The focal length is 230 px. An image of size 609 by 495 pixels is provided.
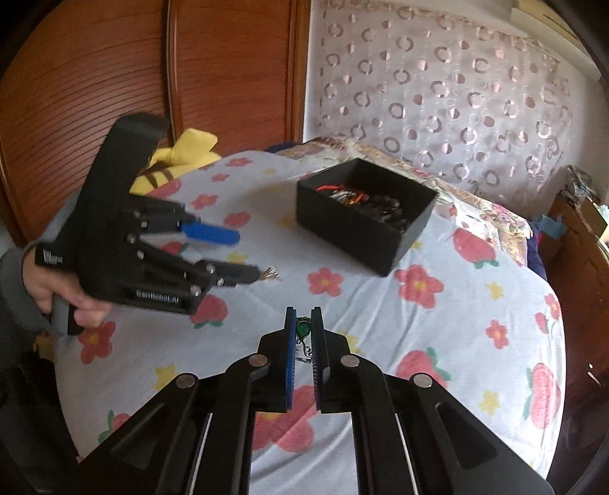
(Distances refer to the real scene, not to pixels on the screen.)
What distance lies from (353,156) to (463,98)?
1.19m

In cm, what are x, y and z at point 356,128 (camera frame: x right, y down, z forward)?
(48.3, -117.7, 189.4)

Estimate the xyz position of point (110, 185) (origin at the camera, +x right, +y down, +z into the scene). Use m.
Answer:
(-0.097, -0.036, 0.084)

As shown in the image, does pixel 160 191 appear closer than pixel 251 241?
No

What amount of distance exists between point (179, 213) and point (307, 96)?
2.32m

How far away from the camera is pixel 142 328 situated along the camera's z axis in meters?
0.17

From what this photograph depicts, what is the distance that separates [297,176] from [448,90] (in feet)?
5.95

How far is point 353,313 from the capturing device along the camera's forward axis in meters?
0.19

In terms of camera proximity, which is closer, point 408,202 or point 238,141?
point 408,202

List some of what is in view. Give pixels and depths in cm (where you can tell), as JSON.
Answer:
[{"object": "green-stone pendant", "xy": [303, 327]}, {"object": "trinket", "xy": [271, 273], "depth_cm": 21.9}, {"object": "yellow plush toy", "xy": [178, 156], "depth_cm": 59.7}]

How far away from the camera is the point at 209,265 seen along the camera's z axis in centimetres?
15.7

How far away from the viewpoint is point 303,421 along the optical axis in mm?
128

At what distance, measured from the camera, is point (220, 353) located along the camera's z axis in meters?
0.16

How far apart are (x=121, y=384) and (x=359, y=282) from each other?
235 millimetres

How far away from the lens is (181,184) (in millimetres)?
363

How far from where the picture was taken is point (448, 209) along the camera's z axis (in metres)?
0.82

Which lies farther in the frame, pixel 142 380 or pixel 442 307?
pixel 442 307

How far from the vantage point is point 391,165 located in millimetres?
1162
